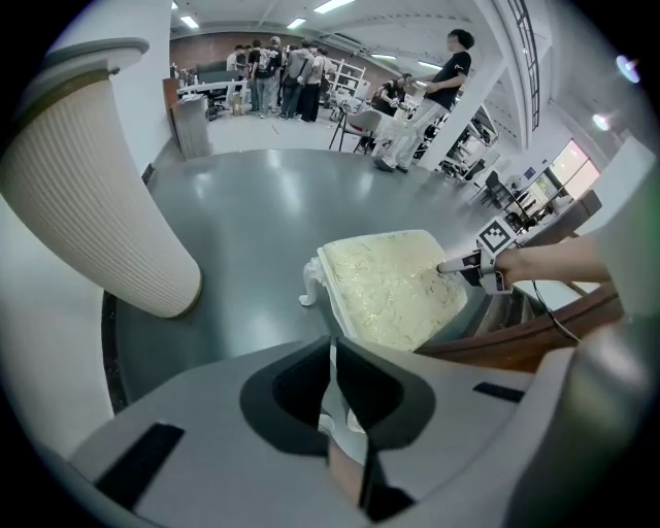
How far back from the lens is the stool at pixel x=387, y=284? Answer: roughly 29.0 cm
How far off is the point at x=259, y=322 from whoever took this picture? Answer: roughly 53.9 cm
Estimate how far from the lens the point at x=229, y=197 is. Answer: roughly 77.1 cm
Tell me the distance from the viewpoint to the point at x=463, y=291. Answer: roughly 34.6 cm
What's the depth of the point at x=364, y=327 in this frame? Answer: roughly 24.4 cm
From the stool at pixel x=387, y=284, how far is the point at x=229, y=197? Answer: roughly 94.8 cm
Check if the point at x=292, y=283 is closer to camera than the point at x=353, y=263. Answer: no
